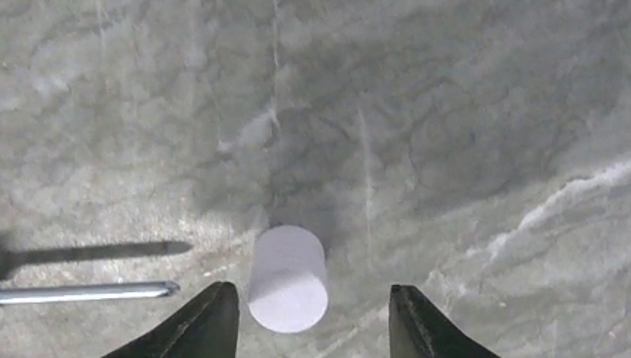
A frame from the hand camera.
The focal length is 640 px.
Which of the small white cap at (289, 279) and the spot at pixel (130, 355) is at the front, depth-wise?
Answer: The spot at pixel (130, 355).
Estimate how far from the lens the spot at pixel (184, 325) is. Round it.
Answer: 11cm.
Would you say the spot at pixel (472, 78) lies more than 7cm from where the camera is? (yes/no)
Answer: Yes.
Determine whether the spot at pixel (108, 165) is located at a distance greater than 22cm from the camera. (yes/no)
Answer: No.
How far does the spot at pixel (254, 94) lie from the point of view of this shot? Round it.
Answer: 15cm.
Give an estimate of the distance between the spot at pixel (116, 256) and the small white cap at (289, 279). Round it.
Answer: 5cm.
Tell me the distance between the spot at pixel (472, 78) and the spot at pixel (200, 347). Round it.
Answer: 9cm.
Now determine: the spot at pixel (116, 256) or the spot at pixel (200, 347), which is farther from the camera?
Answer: The spot at pixel (116, 256).
